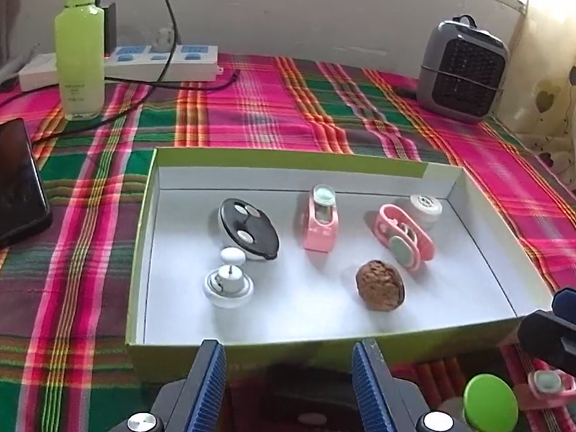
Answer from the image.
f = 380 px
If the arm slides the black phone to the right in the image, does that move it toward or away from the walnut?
Toward.
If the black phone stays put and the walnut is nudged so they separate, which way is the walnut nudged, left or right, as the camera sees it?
Right.
